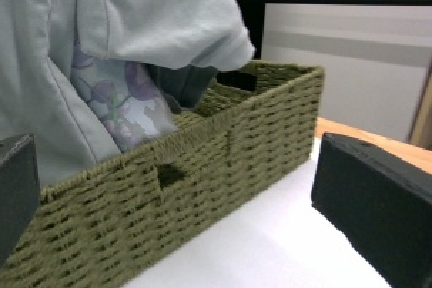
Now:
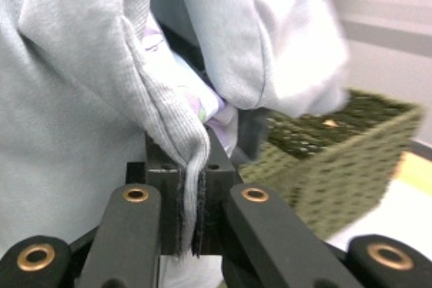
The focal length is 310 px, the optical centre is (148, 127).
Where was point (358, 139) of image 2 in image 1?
[273, 91]
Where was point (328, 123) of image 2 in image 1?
hidden
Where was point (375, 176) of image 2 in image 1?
[299, 128]
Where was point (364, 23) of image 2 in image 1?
[300, 33]
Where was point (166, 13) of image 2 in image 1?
out of view
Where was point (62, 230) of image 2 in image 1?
hidden
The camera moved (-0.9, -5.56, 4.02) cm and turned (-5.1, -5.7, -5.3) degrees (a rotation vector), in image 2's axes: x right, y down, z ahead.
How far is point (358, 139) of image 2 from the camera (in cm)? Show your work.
In image 1: (273, 91)
Lens distortion: small
Without the rotation = (273, 91) rotated by (5.1, 5.7, 5.3) degrees = (317, 74)
Disparity in y = 74 - 139 = -65 px
Pixels from centre = 74 - 127 = -53 px
Depth = (focal length × move down - pixels from centre × move ahead) / disparity = (310 × (-5.56) - (-53) × 4.02) / (-65) = (-1723.6 - (-213.06)) / (-65) = -1510.54 / (-65) = 23.2 cm
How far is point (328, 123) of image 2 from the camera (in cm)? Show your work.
In image 1: hidden, so can't triangulate
Depth by eye ≈ 34.6 cm
